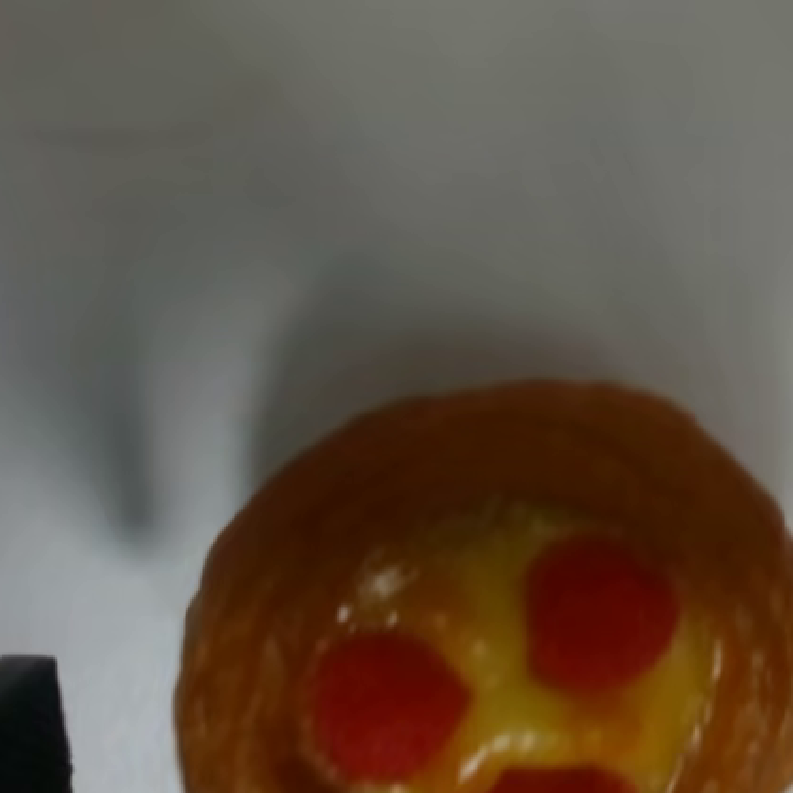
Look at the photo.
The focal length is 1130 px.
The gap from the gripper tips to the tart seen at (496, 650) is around 0.5 inches.
